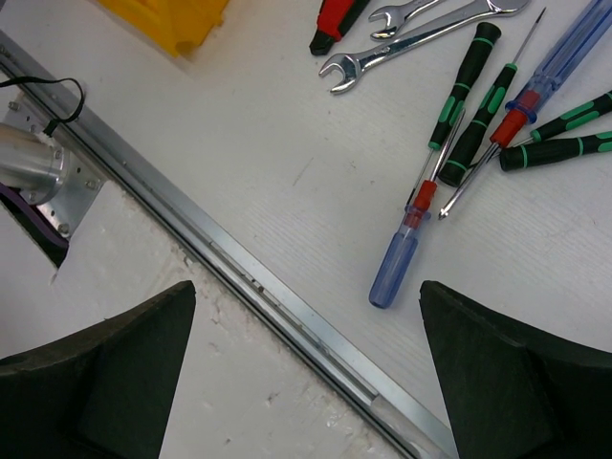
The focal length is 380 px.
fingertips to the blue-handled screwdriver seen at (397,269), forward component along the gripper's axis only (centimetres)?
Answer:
roughly 8.5 cm
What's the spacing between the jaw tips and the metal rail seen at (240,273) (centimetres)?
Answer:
roughly 20.6 cm
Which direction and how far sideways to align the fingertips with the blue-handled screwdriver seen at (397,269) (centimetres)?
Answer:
right by 6.7 cm
